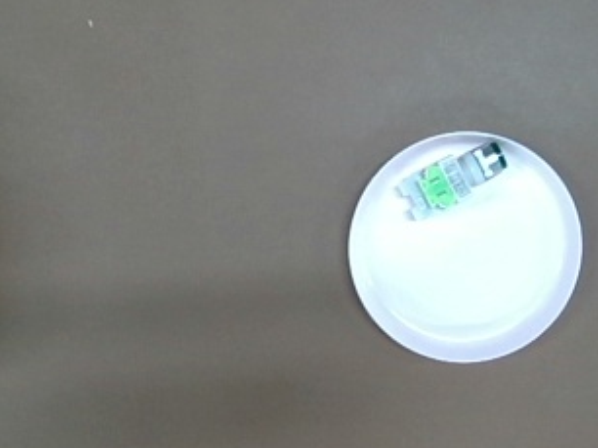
How far away does the plate sit from the point where this was shot?
1) 44 inches
2) 24 inches
-> 2
Would the plate go between two walls 10 inches apart?
1) No
2) Yes
-> 2
